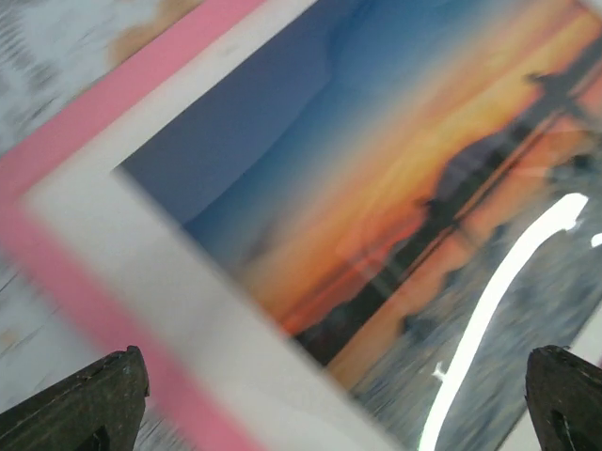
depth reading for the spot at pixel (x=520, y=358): 219 millimetres
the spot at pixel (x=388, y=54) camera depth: 256 millimetres
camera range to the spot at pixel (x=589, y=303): 226 millimetres
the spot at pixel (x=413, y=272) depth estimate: 227 millimetres
